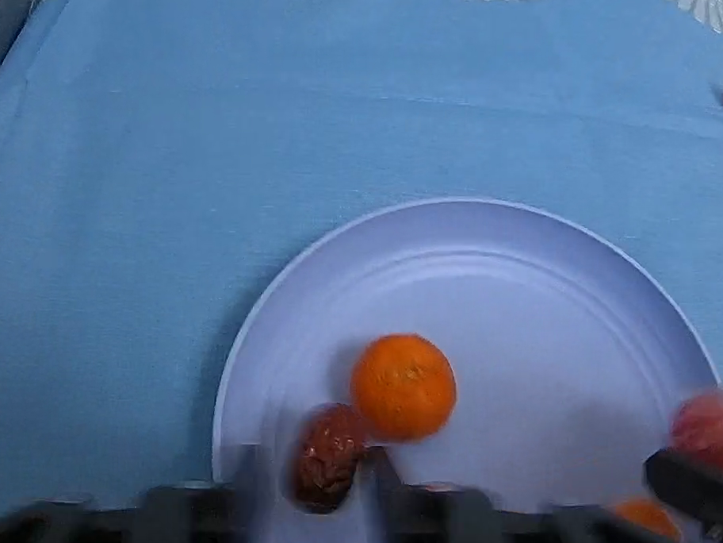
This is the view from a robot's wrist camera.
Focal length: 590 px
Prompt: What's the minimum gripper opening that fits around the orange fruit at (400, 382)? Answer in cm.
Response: Somewhere near 3.6 cm.

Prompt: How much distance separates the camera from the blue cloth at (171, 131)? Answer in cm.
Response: 27.7 cm, roughly.

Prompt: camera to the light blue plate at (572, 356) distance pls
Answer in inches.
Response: The light blue plate at (572, 356) sits about 8.8 in away.

